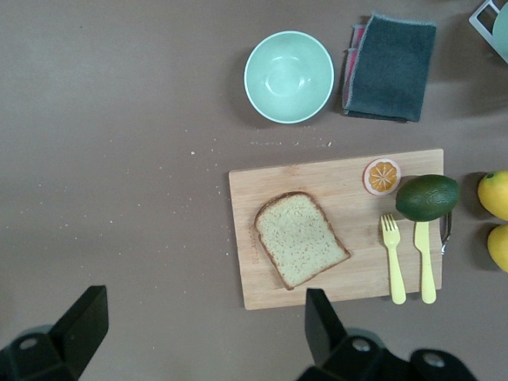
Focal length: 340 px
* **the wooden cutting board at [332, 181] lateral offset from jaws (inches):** right by 6.6
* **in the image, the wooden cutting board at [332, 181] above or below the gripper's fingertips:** above
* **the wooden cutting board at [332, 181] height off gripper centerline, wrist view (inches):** up by 0.3
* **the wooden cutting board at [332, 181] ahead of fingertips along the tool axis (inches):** 13.9
